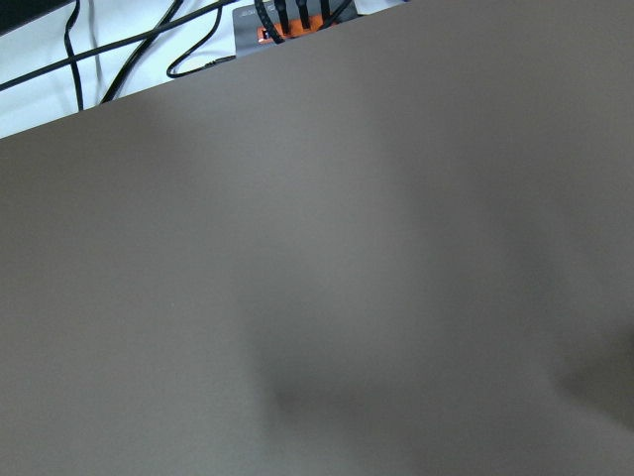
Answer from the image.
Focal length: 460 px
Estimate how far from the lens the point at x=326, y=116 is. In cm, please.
27.5 cm
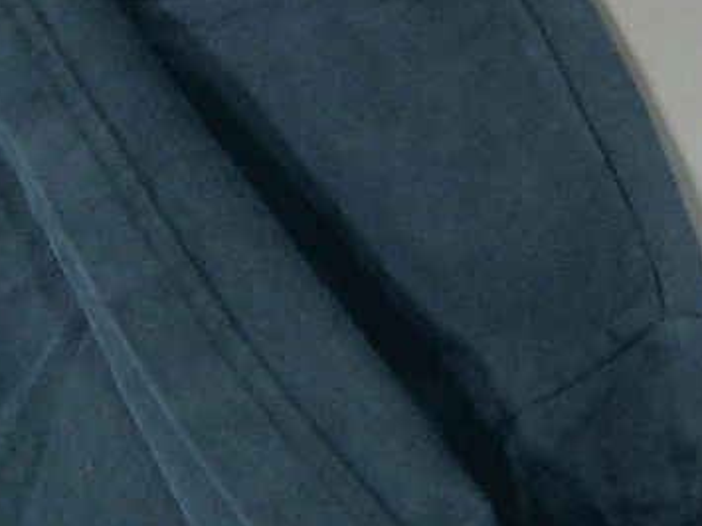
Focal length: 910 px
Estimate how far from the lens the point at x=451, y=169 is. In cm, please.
21.6 cm
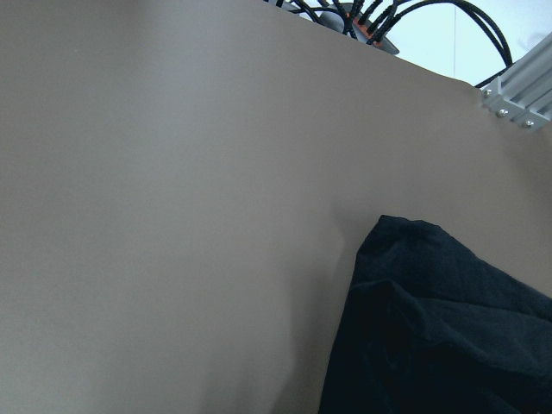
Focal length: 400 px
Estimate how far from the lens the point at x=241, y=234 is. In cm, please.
29.5 cm
